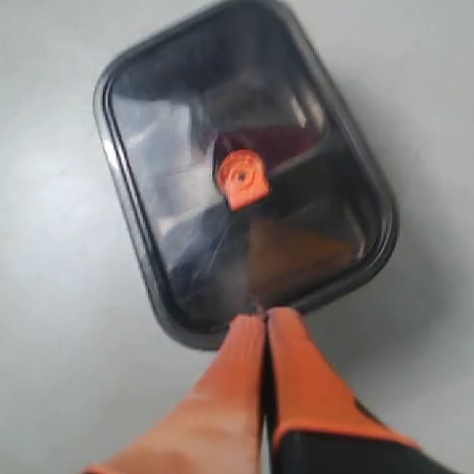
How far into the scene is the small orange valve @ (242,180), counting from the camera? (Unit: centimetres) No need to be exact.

30 centimetres

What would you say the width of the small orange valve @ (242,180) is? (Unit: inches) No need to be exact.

1 inch

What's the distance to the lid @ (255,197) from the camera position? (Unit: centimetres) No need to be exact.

29 centimetres

